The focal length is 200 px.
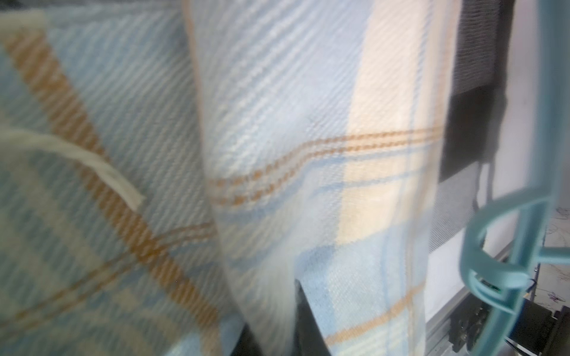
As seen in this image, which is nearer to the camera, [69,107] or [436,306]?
[69,107]

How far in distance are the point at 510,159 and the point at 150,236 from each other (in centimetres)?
44.9

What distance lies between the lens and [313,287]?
96mm

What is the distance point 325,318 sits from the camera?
10.4 cm

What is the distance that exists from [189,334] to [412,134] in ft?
0.398

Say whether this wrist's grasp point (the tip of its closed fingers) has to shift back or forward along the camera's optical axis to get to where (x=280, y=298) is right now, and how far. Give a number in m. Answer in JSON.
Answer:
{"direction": "back", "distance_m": 0.026}

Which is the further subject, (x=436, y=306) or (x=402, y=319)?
(x=436, y=306)

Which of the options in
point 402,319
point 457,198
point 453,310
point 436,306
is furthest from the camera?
point 453,310

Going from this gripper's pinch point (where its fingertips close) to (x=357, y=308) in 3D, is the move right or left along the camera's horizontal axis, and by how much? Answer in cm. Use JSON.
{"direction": "right", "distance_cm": 4.2}

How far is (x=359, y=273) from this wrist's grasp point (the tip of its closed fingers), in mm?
43

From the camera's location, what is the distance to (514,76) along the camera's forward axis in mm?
253

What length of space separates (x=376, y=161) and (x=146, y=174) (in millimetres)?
87

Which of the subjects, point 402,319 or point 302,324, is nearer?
point 302,324

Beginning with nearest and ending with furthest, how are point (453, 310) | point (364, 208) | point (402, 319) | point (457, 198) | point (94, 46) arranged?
point (94, 46), point (364, 208), point (402, 319), point (457, 198), point (453, 310)

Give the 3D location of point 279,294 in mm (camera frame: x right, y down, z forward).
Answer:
(-1, 39, 69)

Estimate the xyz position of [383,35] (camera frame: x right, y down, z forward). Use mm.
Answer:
(34, -44, 67)

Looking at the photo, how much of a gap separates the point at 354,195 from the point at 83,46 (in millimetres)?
99

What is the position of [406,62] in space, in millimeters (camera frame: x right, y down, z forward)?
(47, -40, 75)

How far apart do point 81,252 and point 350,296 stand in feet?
0.379

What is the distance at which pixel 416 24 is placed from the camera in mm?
71

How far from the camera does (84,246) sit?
0.061 m

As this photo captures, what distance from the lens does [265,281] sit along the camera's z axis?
6.7 cm

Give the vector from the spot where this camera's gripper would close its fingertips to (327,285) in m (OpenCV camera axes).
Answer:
(0.023, 0.001, 0.004)

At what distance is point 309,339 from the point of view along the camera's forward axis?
2.41 inches

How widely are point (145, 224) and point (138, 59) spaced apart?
0.156 feet

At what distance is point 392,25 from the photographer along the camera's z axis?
6.7 cm

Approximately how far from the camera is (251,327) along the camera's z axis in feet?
0.213
